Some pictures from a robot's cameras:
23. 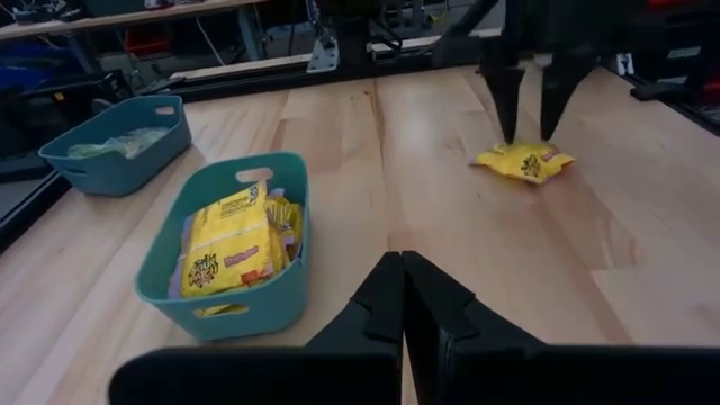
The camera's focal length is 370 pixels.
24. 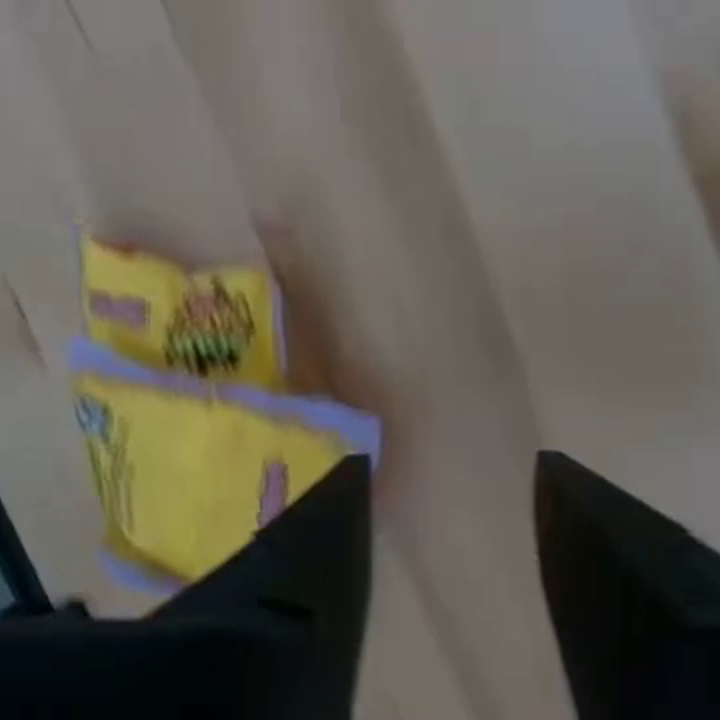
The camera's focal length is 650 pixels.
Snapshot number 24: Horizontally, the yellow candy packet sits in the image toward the left.
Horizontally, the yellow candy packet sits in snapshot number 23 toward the right.
